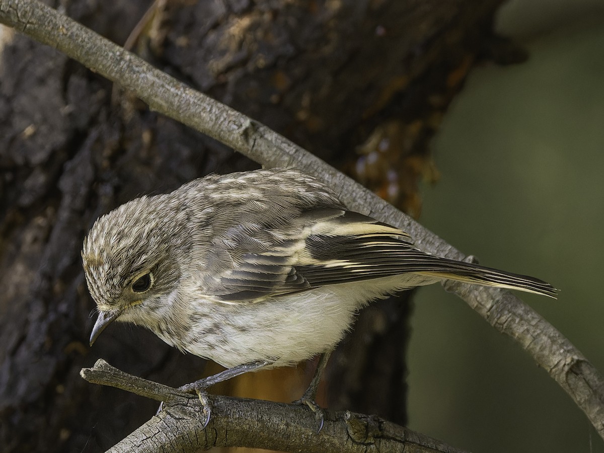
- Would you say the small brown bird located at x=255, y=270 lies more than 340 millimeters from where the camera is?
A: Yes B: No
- B
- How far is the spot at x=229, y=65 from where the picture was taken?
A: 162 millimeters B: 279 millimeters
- B
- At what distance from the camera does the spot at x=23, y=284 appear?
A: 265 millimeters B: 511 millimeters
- A
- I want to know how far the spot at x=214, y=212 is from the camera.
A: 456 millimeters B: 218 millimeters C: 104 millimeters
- B
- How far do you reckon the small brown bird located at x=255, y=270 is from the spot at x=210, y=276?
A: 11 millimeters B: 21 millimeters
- A
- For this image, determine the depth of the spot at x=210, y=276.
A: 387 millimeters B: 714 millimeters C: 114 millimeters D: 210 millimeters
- D
